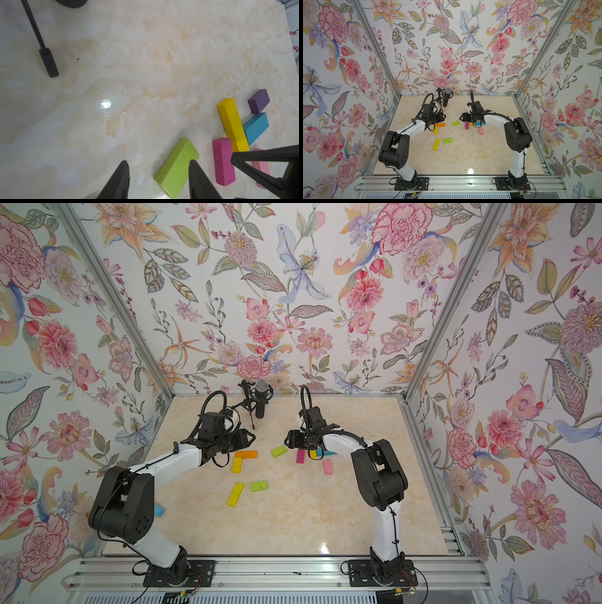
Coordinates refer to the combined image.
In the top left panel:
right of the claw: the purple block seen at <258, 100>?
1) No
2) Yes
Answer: 2)
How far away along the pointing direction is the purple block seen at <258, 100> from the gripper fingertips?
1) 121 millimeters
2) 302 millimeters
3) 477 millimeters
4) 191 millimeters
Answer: 4)
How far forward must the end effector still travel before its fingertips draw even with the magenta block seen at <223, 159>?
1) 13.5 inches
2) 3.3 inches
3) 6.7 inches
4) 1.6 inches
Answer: 2)
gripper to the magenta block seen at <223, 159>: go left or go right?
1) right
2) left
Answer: 1)
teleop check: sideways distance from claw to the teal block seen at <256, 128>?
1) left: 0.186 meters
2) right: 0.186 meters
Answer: 2)
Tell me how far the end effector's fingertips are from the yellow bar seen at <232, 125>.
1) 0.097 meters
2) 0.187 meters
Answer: 2)
